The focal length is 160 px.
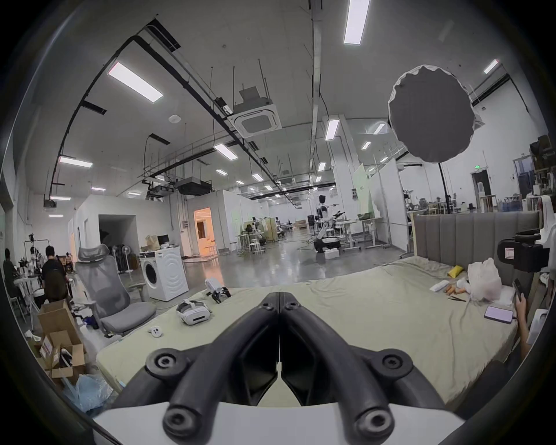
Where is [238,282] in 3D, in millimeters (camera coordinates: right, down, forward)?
(-788, 1158, 3023)

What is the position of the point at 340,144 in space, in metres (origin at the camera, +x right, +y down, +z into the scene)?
(2.578, -3.263, 6.005)

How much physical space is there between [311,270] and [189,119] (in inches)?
243.44

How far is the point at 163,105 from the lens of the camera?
11.318 ft

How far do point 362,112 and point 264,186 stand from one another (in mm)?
5752

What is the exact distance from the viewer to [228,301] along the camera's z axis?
3.454ft

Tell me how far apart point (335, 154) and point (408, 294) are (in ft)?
21.266

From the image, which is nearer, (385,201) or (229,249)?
(385,201)

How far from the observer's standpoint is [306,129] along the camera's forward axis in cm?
653.0

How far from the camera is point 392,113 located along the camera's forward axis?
0.862 m

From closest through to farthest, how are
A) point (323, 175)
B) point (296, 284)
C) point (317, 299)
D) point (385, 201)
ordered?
point (317, 299) < point (296, 284) < point (385, 201) < point (323, 175)

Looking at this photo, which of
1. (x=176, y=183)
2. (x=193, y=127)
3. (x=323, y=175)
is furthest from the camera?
(x=323, y=175)

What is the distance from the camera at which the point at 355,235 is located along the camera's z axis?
5.166 metres

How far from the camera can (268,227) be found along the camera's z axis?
7333mm

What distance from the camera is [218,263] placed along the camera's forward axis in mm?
5094

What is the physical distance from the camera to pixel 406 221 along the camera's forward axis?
2349mm

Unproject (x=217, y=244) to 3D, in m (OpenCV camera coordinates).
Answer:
(-2.752, 0.974, 7.076)

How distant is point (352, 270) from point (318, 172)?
590.5 cm

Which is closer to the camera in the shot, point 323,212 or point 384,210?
point 384,210

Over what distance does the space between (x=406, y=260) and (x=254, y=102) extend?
3.736 meters

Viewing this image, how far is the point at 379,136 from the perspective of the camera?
6.357 metres

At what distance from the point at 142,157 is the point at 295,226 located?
8.065 meters

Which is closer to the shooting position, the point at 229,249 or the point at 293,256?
the point at 293,256
